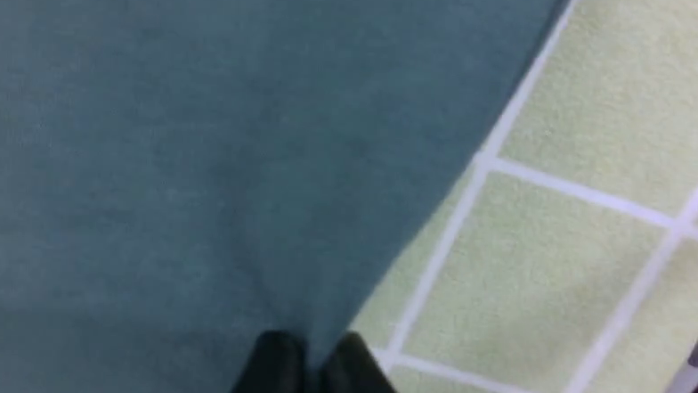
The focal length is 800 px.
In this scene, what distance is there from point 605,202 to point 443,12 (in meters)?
0.048

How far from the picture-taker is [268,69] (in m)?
0.130

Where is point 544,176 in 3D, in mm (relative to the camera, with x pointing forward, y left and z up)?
(144, -34, 3)

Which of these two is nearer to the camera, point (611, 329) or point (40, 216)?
point (40, 216)

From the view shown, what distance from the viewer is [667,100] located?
13.9 centimetres

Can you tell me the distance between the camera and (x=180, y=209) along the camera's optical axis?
13.7cm

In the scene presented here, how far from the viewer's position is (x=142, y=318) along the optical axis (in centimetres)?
14.3

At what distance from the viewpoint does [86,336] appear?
0.144m

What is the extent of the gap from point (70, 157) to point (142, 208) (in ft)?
0.049

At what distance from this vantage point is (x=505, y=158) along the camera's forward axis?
0.465 feet

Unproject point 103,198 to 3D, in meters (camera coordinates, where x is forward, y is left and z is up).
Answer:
(0.136, 0.042, 0.000)

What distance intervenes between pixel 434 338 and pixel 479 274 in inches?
0.63

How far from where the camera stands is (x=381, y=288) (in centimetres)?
15.1

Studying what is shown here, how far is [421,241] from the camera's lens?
0.148 metres

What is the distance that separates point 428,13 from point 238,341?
0.218 ft

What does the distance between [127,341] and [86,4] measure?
0.061 meters

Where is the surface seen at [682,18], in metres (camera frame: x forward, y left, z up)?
(0.133, -0.053, 0.028)

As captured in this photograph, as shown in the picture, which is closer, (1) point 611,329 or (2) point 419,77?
(2) point 419,77

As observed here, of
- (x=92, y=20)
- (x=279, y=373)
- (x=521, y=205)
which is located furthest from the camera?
(x=521, y=205)

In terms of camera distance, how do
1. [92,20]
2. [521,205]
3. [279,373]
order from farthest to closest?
[521,205], [92,20], [279,373]

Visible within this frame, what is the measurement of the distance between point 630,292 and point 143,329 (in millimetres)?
92

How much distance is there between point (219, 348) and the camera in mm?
146
